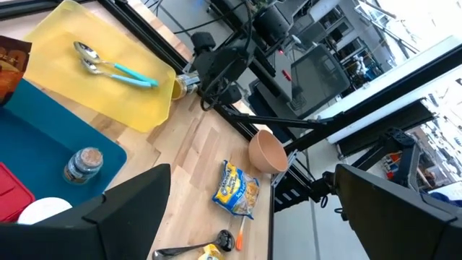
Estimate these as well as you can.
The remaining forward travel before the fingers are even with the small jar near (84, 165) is 19 centimetres.
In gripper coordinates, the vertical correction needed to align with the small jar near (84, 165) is 10 centimetres down.
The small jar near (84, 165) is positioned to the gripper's left.
